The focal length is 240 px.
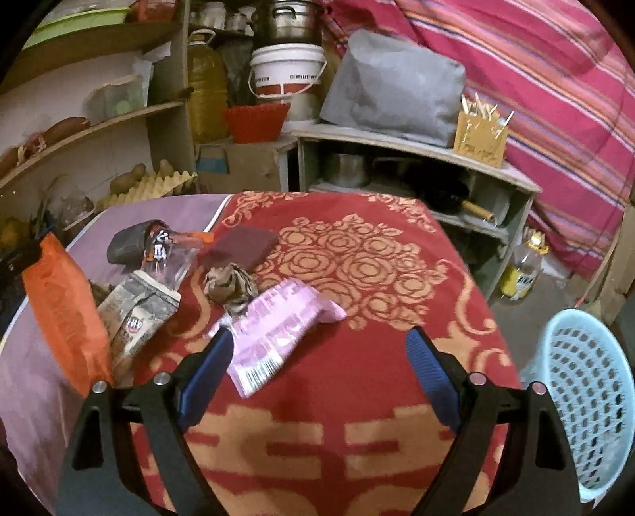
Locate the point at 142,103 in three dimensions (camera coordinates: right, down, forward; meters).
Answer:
(-0.543, -0.486, 0.485)

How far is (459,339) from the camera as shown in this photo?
0.185 m

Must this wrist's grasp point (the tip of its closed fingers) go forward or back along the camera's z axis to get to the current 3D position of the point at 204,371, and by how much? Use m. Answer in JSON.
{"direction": "back", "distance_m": 0.051}

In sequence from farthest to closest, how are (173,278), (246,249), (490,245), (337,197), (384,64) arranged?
(490,245), (384,64), (337,197), (246,249), (173,278)

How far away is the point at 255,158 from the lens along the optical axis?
0.644 meters

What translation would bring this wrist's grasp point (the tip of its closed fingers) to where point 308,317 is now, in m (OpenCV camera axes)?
(-0.008, 0.004, 0.041)

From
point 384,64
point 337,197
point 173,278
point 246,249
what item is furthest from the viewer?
point 384,64

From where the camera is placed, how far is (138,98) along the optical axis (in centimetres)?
46.1

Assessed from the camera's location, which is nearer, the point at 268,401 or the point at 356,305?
the point at 268,401

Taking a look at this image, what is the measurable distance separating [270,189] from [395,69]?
537 millimetres

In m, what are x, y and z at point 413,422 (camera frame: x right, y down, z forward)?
(0.066, 0.113, 0.134)

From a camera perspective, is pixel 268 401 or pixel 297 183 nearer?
pixel 268 401

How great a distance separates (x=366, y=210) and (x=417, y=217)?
0.275ft

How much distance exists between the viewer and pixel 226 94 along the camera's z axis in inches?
30.47

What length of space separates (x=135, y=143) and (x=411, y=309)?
1.034 metres

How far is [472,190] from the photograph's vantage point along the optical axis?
0.718 m

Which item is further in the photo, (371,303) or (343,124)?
(343,124)

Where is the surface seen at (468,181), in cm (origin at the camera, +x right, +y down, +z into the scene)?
(53.8, -28.6, 72.7)

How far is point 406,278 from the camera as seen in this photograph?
0.826 feet

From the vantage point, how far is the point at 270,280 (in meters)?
0.251

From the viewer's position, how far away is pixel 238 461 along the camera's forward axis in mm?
111

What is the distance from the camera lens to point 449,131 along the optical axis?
57.7cm

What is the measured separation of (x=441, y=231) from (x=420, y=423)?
0.930 feet

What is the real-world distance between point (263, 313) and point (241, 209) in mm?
242

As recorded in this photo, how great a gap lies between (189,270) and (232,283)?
3.61 inches

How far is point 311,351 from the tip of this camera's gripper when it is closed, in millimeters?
67

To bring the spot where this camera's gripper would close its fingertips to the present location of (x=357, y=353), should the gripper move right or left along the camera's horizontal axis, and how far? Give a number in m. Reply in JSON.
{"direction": "right", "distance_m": 0.030}
